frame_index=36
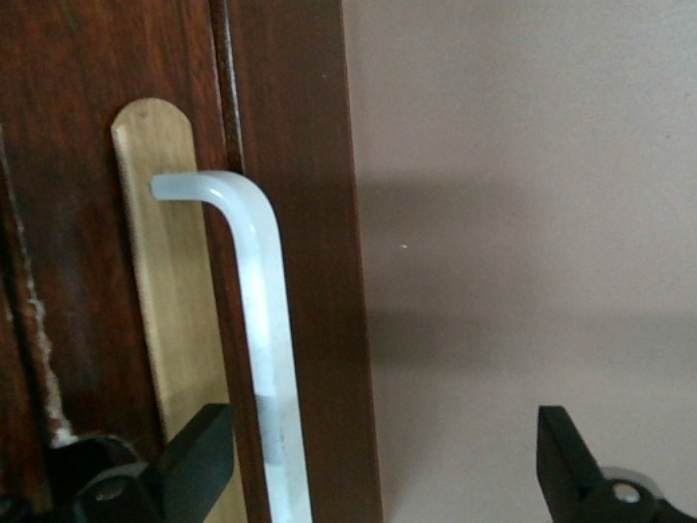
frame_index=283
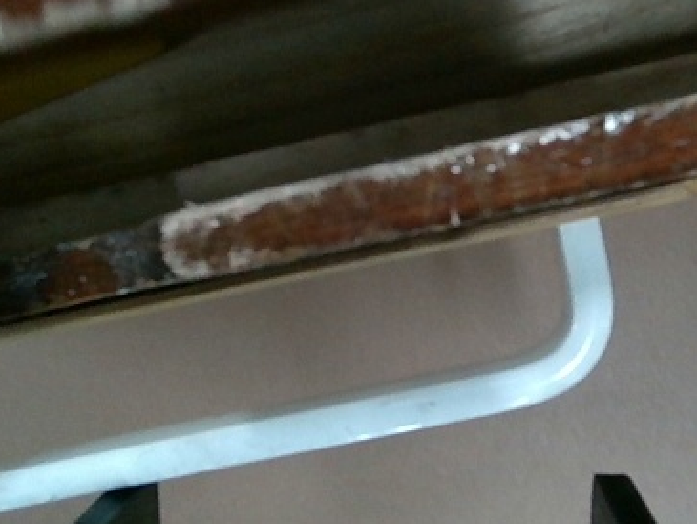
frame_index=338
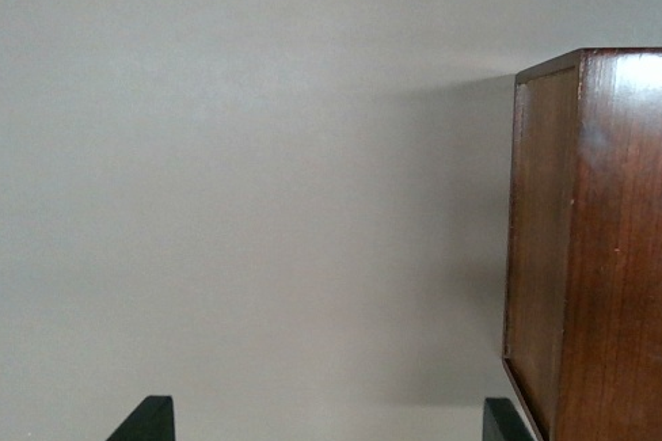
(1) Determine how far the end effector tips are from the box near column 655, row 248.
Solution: 0.34 m
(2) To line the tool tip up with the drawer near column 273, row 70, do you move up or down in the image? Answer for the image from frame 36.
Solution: Up
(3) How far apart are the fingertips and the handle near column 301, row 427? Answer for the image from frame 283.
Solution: 0.04 m
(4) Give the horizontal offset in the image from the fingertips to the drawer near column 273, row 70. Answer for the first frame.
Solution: Left by 0.05 m
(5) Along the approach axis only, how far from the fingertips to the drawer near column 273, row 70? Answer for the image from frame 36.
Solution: 0.05 m
